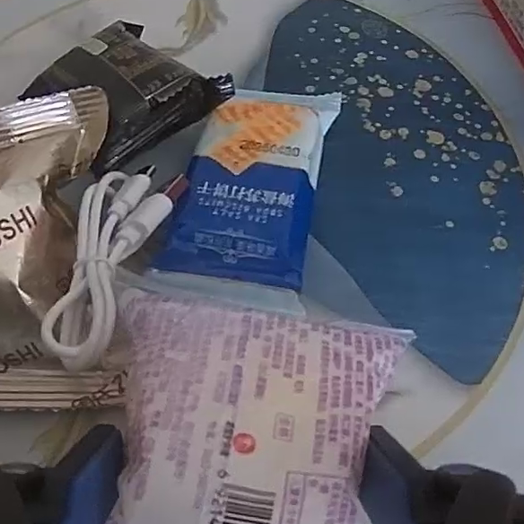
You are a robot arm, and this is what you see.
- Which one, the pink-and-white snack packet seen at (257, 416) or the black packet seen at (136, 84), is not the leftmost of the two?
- The pink-and-white snack packet
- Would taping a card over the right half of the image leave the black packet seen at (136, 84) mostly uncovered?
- Yes
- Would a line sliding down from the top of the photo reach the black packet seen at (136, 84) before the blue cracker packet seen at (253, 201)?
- Yes
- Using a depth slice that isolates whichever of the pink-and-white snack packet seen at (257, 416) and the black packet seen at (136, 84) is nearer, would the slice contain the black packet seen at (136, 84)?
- No
